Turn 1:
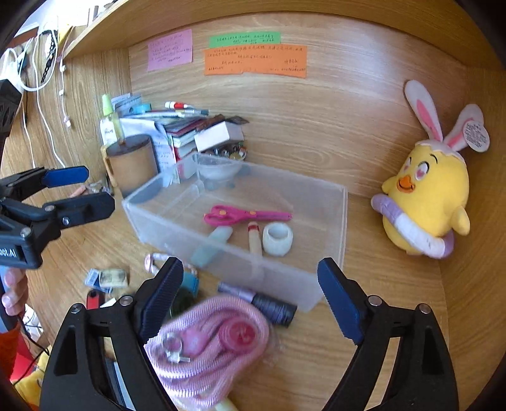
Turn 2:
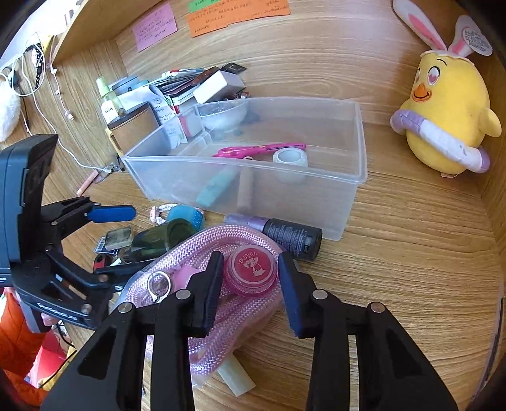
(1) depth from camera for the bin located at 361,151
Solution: about 11.6 centimetres
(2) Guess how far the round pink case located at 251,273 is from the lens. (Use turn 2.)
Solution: about 11.0 centimetres
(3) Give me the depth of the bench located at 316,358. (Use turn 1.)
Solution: about 14.5 centimetres
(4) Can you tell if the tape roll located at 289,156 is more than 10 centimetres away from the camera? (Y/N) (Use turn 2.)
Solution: Y
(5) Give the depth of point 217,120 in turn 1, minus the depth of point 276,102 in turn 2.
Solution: 10.0 centimetres
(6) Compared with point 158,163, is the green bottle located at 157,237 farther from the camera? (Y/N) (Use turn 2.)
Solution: N
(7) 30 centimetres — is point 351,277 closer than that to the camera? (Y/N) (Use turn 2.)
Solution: Y
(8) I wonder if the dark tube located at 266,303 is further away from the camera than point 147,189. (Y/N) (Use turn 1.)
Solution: N
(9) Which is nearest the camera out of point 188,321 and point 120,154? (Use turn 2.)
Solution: point 188,321
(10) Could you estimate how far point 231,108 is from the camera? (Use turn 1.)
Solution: about 36.4 centimetres
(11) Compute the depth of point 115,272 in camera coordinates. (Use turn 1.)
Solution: about 20.0 centimetres
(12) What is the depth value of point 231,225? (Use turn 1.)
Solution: about 27.6 centimetres
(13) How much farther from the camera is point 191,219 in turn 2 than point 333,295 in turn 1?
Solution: 8.7 centimetres
